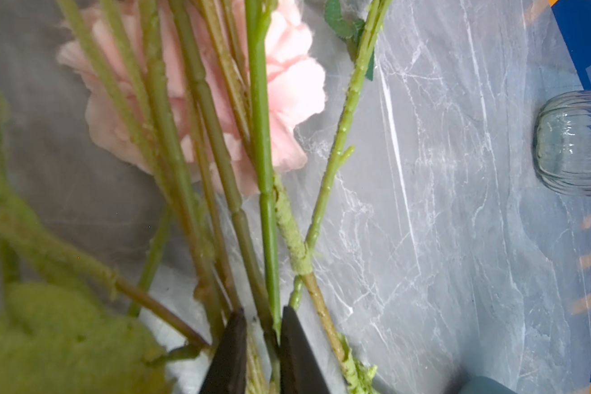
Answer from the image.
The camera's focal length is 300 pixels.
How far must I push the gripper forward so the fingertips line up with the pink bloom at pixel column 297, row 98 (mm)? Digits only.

30

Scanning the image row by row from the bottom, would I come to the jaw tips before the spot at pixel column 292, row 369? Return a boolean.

false

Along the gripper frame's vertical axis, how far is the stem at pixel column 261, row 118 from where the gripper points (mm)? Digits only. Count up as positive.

57

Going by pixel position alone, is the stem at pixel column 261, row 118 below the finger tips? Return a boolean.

false

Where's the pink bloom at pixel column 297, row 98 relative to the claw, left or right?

right

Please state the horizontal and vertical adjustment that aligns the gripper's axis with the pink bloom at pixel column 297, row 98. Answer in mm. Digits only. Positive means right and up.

11, 59

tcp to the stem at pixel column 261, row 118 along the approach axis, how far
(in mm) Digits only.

18

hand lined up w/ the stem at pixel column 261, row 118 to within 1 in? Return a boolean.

false

